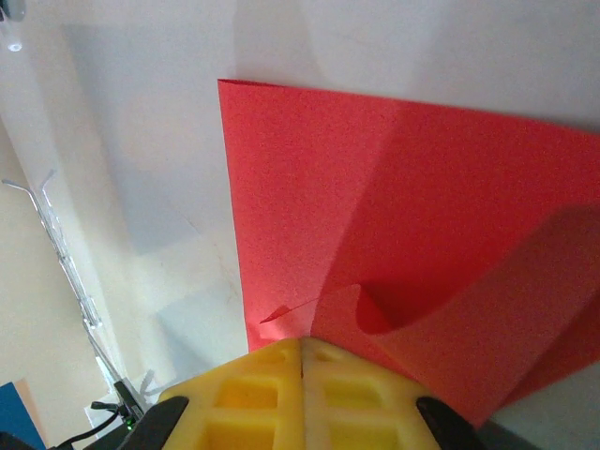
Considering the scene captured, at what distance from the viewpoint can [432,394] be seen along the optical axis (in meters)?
0.07

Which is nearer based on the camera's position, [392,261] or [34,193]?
[392,261]

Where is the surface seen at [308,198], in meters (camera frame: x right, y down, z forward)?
(0.002, -0.005, 0.074)

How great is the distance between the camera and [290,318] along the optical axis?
9.5 cm

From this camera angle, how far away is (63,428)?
2.207 ft

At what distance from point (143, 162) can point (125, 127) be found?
0.057 feet

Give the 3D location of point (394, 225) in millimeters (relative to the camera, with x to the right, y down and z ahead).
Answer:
(16, 0, 61)

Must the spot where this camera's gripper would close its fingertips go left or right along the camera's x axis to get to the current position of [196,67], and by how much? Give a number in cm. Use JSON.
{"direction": "left", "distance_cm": 2.7}

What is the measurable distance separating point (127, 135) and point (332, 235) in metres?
0.11

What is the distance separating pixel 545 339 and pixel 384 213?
2.8 centimetres

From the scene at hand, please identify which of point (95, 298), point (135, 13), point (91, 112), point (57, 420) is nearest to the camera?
point (135, 13)

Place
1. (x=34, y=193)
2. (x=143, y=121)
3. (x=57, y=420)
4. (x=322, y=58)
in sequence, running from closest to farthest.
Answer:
1. (x=322, y=58)
2. (x=143, y=121)
3. (x=34, y=193)
4. (x=57, y=420)

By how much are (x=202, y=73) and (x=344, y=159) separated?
4.8 centimetres

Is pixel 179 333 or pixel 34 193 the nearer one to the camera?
pixel 179 333

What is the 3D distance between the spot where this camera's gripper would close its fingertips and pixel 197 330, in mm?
83

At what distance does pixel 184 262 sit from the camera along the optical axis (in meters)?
0.14

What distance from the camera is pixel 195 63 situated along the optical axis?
0.296ft

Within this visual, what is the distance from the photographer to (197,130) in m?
0.10

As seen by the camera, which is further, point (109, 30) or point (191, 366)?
point (191, 366)

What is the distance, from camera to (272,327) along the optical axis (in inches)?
4.10

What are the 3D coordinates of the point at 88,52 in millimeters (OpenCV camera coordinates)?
(-85, -70, 148)

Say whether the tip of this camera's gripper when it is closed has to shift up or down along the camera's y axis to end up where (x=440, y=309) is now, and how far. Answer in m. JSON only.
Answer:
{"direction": "up", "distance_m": 0.020}

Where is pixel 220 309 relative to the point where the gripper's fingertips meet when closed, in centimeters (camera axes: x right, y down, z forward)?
(-2.9, -0.3, 3.9)

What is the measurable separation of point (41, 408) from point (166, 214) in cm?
72.0

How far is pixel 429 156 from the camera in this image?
52mm

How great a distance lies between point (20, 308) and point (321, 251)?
2.320 ft

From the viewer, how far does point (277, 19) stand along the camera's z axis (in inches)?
2.57
